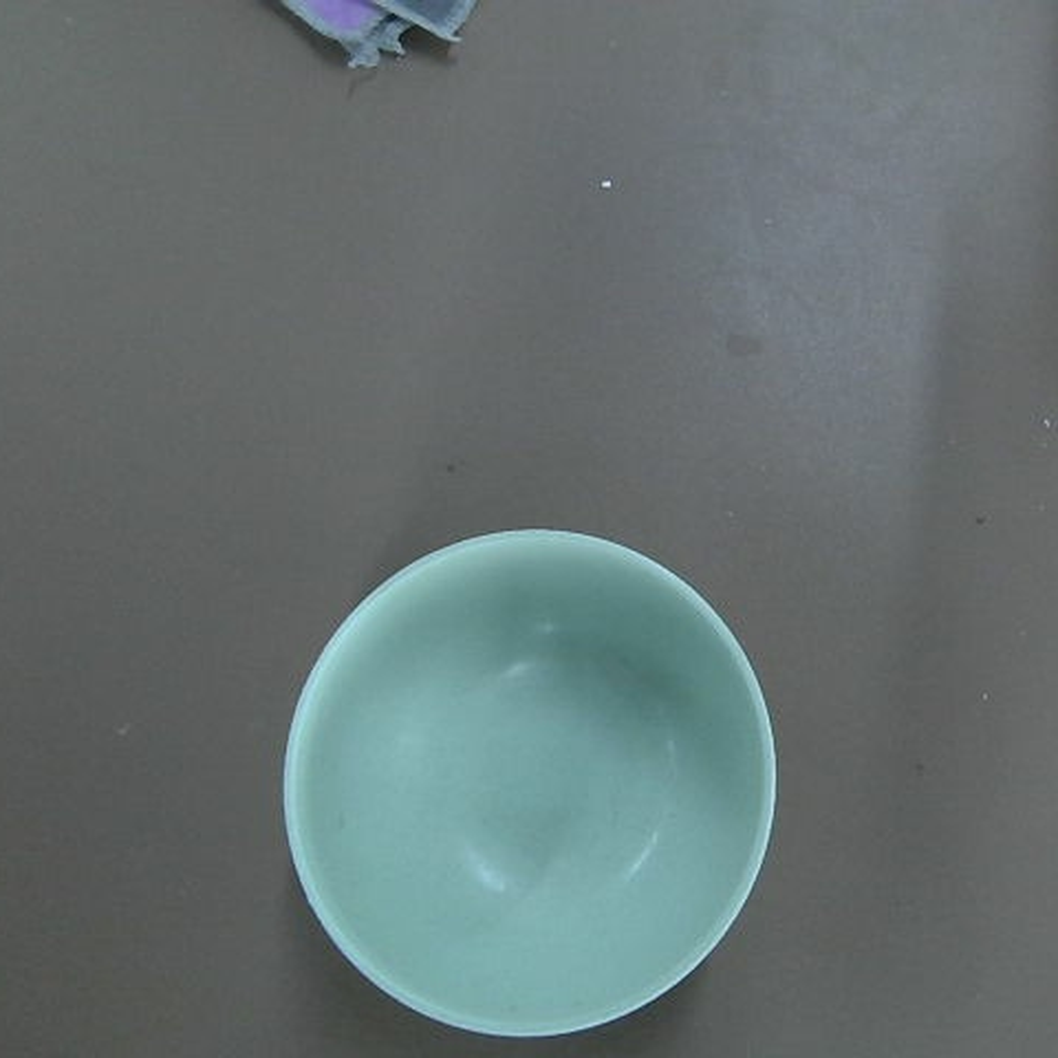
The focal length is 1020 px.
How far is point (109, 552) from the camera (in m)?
0.35
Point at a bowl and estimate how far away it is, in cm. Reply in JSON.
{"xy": [532, 754], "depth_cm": 33.0}
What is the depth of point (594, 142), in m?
0.38
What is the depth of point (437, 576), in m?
0.30
